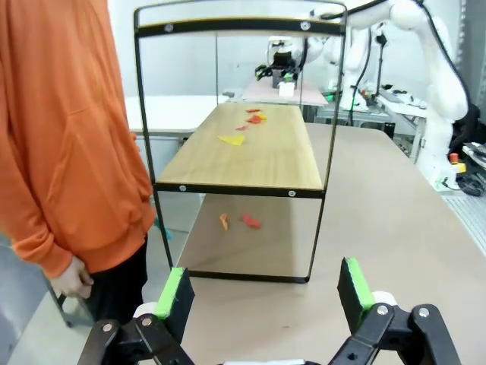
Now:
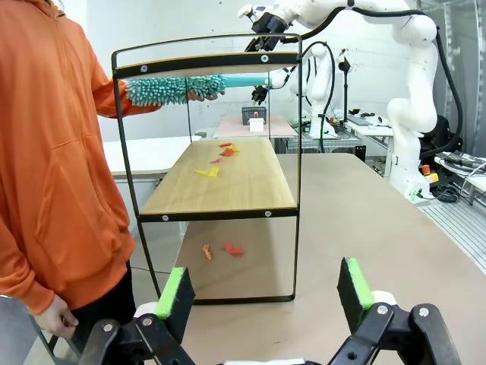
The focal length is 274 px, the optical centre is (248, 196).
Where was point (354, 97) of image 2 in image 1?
[388, 72]
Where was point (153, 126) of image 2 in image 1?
[180, 83]
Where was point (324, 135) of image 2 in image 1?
[355, 107]
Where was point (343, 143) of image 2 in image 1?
[373, 117]
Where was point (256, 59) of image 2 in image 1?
[294, 26]
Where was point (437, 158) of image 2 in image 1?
[465, 148]
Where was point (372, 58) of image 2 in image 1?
[409, 36]
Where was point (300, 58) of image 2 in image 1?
[344, 30]
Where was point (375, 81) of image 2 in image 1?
[410, 59]
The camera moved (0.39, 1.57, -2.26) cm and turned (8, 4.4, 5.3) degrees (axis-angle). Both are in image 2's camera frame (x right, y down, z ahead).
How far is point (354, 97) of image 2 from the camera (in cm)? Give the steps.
Same point in image 1: (388, 72)
Lens distortion: too large to triangulate
Depth by eye ≈ 314.8 cm
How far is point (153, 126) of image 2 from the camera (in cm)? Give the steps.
Same point in image 1: (180, 83)
Lens distortion: too large to triangulate
Depth by eye ≈ 289.8 cm
